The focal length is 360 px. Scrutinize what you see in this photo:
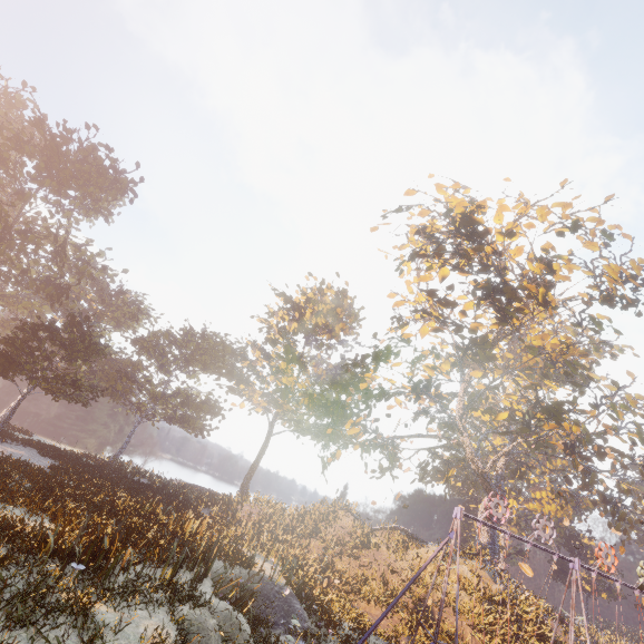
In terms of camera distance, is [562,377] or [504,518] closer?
[504,518]

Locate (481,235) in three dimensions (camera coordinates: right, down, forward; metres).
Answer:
(10.04, -5.35, 22.42)

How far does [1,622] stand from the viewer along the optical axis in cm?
537

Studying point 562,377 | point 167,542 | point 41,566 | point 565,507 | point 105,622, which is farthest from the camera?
point 565,507

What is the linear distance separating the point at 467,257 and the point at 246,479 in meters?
38.5

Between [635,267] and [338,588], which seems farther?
[338,588]

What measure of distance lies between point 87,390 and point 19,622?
23229 mm

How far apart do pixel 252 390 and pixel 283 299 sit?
12629 millimetres

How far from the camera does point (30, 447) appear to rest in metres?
24.5

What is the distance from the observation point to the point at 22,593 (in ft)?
21.0

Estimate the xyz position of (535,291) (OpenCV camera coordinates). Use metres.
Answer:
(13.60, -1.89, 22.61)

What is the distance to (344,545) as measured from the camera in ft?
81.6

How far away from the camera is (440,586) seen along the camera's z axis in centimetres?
2065

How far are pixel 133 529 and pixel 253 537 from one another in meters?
9.62

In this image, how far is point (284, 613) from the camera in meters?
13.8

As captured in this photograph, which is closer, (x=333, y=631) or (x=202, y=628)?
(x=202, y=628)

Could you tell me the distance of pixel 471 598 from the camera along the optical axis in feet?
67.6

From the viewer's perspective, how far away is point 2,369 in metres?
21.3

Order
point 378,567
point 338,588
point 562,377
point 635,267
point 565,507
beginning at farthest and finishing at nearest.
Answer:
point 565,507, point 562,377, point 378,567, point 338,588, point 635,267

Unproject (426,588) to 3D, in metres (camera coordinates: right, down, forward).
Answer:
(6.27, 16.03, 20.72)

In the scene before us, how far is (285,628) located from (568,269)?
80.1ft

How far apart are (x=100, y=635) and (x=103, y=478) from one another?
18580 millimetres

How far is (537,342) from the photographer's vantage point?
26195 millimetres
